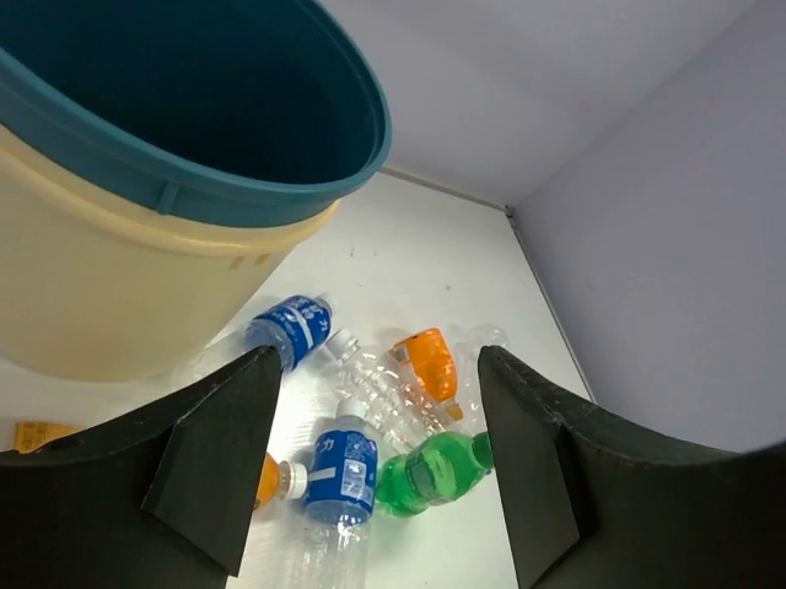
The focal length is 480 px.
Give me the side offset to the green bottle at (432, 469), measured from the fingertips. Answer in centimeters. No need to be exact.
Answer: I'd say 4 cm to the right.
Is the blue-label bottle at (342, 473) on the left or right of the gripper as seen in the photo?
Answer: Left!
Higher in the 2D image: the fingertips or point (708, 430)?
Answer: In the 2D image, the fingertips appear higher than point (708, 430).
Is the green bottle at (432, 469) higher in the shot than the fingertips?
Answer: No.
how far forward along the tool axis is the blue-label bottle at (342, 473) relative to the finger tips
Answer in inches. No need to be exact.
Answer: 3 in more.
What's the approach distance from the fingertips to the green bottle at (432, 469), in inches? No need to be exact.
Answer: Estimated 3 in.
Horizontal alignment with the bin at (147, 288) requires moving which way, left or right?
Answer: Should be left.
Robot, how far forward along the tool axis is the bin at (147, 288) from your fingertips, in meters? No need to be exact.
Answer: 0.10 m ahead.
